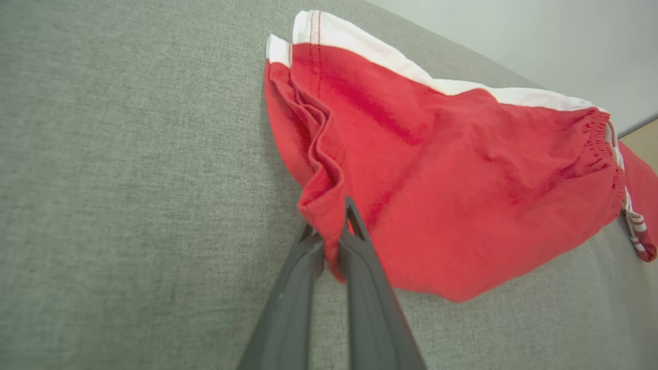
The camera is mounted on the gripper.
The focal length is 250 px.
Which sits in front relative to the camera, point [527, 257] or point [120, 89]?
=> point [120, 89]
Need depth of point [254, 283] from the camera. I need it in centimetres. Round it. Digits only.
=> 10
Tell me the distance between the camera and point [591, 69]. I need it in centimetres. Round it. Digits only.
=> 65
I'm trying to tell which is farther from the camera, point [151, 332] or point [436, 202].
=> point [436, 202]
